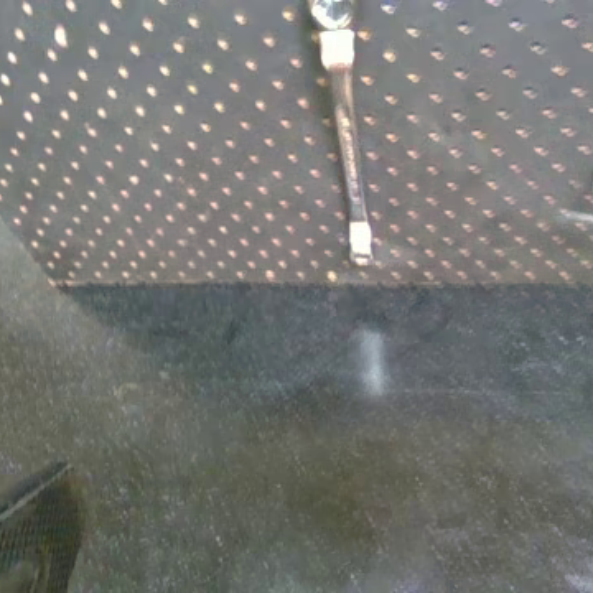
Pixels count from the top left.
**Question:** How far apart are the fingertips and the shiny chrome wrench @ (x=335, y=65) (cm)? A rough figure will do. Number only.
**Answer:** 24

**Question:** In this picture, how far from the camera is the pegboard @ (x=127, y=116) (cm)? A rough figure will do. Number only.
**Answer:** 33

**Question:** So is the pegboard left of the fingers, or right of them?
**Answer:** left

